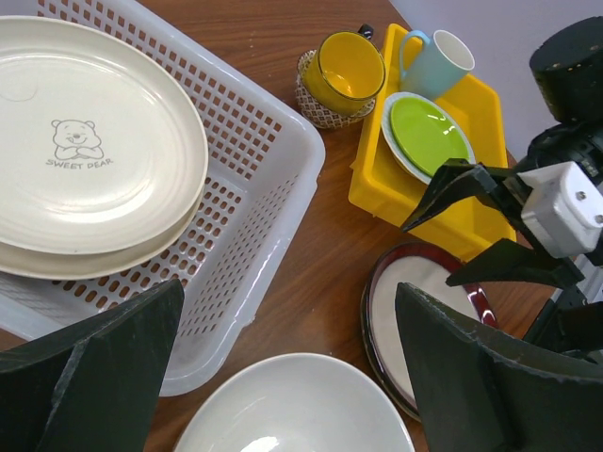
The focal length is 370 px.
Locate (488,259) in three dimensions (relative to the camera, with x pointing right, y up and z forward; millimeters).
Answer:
(179, -30, 361)

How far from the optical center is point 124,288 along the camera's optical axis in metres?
0.314

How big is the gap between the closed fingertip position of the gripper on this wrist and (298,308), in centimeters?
23.8

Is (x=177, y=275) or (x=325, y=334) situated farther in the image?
(x=325, y=334)

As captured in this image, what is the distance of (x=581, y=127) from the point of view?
291 mm

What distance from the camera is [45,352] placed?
0.077 meters

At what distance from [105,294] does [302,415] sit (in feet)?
0.625

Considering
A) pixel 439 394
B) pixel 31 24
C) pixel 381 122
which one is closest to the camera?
pixel 439 394

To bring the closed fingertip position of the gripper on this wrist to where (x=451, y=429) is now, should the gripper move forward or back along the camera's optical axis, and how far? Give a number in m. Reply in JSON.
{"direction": "back", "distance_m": 0.056}

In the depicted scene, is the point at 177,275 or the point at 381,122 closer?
the point at 177,275

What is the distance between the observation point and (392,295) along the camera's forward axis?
16.08 inches

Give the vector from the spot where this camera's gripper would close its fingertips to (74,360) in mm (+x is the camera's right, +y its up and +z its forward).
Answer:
(-42, -4, -70)

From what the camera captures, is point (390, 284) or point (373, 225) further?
point (373, 225)

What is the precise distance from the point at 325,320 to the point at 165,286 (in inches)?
10.86

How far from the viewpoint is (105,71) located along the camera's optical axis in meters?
0.316

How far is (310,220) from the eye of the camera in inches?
17.17

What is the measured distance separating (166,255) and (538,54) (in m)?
0.353

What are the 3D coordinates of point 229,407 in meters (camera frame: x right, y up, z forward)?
(-0.054, -0.122, 0.250)

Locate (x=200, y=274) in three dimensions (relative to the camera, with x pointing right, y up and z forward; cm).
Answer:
(-10.0, -4.2, 34.3)

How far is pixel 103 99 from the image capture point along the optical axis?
310 mm

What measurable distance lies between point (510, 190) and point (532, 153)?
0.042 m

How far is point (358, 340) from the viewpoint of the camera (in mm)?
394

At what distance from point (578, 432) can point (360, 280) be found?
0.379 meters

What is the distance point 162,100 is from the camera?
13.09 inches

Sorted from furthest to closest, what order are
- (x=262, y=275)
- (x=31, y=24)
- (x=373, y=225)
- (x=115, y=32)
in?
(x=373, y=225) → (x=115, y=32) → (x=31, y=24) → (x=262, y=275)

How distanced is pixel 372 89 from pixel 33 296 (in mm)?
397

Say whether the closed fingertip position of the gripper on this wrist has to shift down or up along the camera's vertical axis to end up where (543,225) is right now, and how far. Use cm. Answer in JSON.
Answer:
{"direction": "up", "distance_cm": 2.7}
